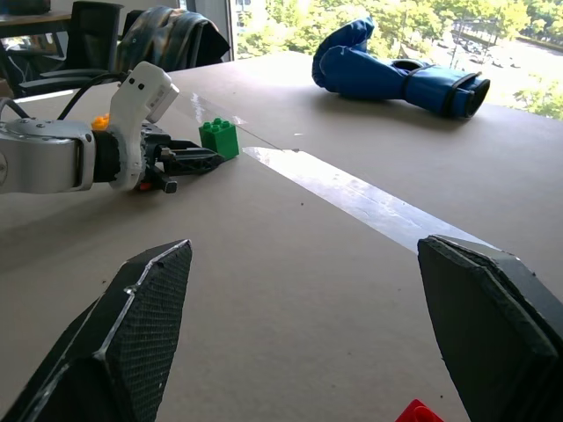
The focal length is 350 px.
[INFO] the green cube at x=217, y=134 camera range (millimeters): 379
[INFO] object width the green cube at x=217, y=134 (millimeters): 39
